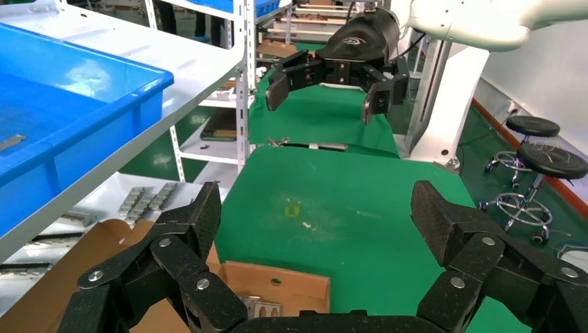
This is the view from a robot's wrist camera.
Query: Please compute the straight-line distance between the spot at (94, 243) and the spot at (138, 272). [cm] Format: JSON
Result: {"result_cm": 46.4}
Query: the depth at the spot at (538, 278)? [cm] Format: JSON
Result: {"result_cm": 9.4}
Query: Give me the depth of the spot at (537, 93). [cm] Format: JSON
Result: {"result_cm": 258.3}
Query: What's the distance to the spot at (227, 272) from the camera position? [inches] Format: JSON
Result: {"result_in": 19.8}
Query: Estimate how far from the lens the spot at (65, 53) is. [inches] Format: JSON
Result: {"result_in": 15.9}
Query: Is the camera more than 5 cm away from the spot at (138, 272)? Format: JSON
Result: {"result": true}
